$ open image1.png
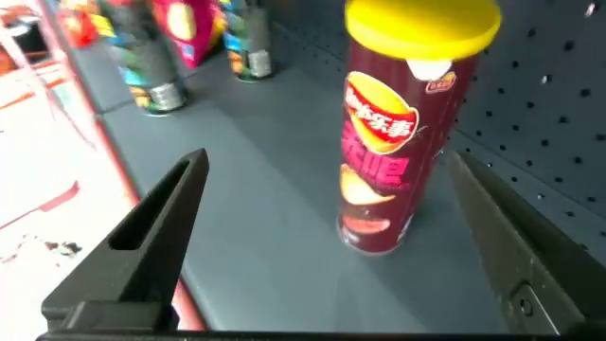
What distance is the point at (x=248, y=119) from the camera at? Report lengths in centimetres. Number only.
42.3
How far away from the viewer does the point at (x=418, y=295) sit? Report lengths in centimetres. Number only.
26.8
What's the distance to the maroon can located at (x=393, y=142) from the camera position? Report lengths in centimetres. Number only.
17.5
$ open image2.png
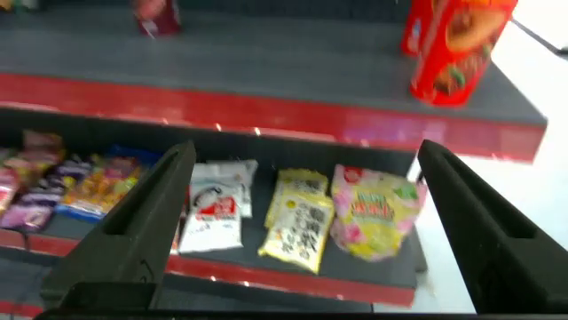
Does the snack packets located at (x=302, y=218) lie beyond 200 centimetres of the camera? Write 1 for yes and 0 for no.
0
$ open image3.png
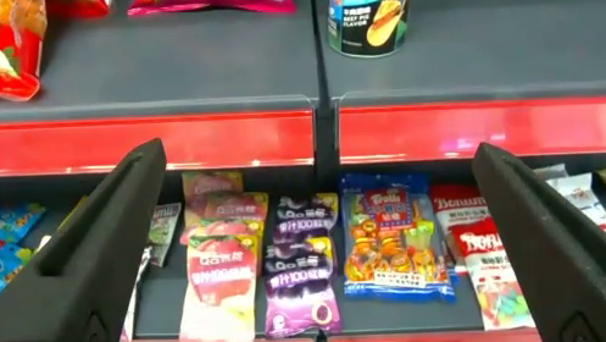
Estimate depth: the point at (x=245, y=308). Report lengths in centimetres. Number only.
58.6
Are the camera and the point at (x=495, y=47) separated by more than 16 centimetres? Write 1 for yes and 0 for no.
1
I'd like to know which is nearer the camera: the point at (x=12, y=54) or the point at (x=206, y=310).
point at (x=12, y=54)
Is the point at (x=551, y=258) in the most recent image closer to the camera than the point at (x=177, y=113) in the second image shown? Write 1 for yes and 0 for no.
1
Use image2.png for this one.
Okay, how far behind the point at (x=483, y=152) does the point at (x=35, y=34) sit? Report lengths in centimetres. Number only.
15.8
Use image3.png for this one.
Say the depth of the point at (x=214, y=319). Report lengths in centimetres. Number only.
58.0
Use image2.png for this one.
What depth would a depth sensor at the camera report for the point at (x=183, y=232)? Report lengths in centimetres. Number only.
65.6
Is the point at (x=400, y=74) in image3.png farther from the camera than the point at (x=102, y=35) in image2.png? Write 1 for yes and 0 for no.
0
